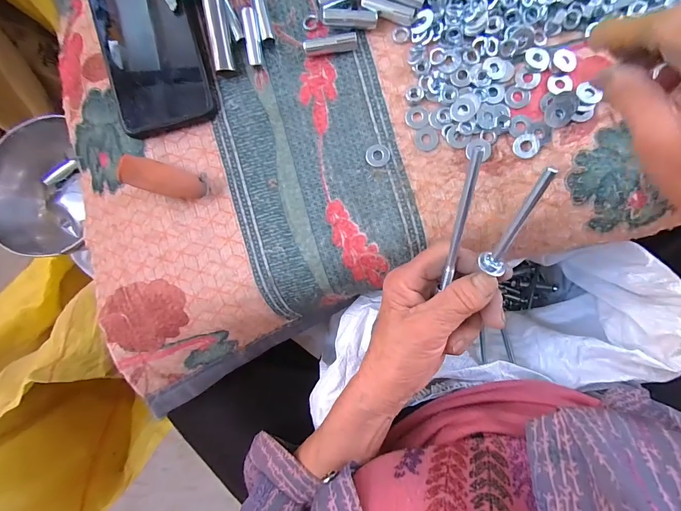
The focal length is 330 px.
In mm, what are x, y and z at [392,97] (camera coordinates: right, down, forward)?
(42, -128, 268)

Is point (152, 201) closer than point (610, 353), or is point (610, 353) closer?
point (152, 201)

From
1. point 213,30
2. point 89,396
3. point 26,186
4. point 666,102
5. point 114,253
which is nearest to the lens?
point 666,102

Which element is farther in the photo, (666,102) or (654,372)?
(654,372)

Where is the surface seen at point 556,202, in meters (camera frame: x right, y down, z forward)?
(0.164, -0.040, 0.250)

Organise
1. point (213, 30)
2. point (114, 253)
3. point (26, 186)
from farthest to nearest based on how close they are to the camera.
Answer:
point (26, 186) > point (114, 253) > point (213, 30)

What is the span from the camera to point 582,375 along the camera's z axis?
31.6 centimetres

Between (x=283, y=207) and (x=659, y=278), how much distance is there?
0.36 metres

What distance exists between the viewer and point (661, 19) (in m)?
0.17

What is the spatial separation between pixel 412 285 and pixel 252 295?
130mm

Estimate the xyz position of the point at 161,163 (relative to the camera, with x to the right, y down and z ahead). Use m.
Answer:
(-0.143, -0.074, 0.263)

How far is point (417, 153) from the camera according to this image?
264 mm

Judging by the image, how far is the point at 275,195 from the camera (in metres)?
0.27

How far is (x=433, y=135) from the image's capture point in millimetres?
263

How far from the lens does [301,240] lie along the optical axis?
0.874ft

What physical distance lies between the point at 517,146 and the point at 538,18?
0.10 metres

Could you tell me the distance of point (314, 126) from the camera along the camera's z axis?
270mm

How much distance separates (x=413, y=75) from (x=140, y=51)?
216 mm

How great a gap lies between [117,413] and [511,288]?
2.174ft

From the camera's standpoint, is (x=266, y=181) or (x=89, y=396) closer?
(x=266, y=181)

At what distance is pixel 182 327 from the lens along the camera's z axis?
0.923 ft

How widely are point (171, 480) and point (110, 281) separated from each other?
717mm

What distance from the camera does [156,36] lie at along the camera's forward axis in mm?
260
